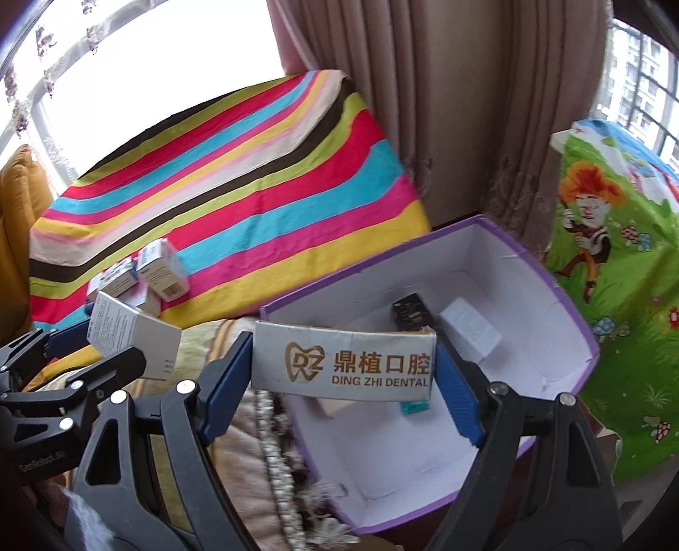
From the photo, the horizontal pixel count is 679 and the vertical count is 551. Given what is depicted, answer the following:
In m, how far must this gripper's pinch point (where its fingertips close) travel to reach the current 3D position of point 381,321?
0.232

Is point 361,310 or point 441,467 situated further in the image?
point 361,310

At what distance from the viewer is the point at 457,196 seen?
0.907 m

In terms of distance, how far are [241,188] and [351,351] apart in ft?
1.363

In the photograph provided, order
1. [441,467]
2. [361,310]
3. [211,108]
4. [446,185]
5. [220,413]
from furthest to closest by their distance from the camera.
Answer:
[446,185]
[211,108]
[361,310]
[441,467]
[220,413]

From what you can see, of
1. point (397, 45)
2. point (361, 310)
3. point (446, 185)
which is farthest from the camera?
point (446, 185)

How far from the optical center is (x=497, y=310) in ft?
1.082

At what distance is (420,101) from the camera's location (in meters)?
0.564

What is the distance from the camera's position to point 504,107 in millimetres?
632

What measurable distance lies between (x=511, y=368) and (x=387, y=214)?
0.886 feet

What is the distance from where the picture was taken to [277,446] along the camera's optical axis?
0.149 m

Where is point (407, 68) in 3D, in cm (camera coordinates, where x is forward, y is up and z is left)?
(48.9, 46.8, -15.2)

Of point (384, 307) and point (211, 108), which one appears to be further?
point (211, 108)

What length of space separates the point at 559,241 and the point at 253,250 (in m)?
0.525

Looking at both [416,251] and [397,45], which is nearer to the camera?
[416,251]

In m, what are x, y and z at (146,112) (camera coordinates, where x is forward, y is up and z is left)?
(0.499, 0.439, 0.579)

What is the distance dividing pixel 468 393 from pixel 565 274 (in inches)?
20.58

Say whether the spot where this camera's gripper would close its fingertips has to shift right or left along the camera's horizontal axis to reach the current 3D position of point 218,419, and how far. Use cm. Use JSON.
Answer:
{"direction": "left", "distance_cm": 4.2}

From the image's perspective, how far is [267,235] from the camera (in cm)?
34.1

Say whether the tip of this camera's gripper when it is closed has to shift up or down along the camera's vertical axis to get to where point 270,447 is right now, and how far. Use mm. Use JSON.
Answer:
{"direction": "down", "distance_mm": 90}

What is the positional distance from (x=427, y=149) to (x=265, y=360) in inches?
28.67

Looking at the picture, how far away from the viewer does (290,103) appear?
1.765ft

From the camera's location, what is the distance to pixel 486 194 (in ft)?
2.887

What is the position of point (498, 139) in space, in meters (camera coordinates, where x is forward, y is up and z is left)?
(0.721, 0.430, -0.537)

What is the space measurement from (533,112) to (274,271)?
0.802 metres

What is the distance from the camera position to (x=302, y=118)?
48.6cm

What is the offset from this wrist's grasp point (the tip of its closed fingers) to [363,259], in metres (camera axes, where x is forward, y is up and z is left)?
(0.159, 0.040, -0.020)
